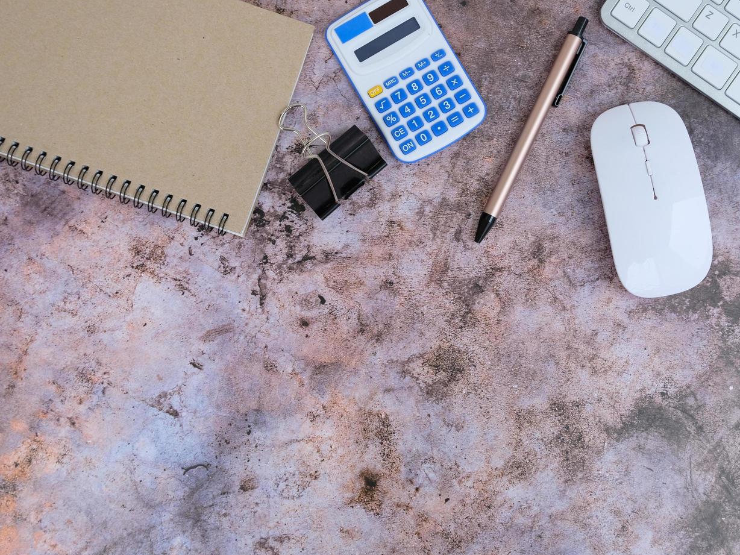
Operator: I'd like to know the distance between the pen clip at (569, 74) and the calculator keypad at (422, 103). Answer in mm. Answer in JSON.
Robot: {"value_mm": 85}
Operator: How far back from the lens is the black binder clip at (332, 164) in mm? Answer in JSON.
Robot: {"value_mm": 335}
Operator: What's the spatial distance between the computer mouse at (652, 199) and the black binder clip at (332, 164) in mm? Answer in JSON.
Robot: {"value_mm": 176}
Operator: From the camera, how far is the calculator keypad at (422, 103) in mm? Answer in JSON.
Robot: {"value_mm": 335}
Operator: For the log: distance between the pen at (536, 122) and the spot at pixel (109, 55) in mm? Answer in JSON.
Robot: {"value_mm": 240}
